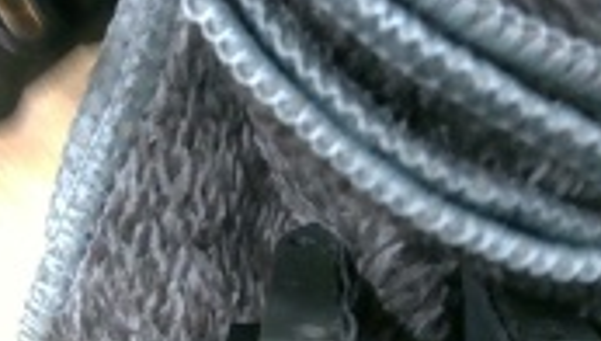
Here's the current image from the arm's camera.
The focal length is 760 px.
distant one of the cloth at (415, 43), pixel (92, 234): pixel (92, 234)
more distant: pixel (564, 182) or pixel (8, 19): pixel (8, 19)
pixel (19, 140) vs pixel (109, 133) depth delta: 2.4 in
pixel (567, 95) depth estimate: 2.9 in
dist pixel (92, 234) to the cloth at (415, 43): 1.9 in
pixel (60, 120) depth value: 6.1 in
